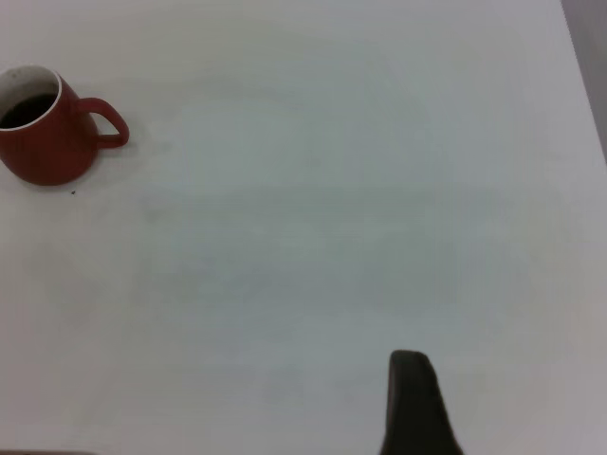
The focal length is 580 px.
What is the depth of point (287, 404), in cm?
46.0
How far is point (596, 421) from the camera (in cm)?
44.6
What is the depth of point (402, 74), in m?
0.630
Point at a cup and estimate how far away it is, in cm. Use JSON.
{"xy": [51, 141], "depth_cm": 52.6}
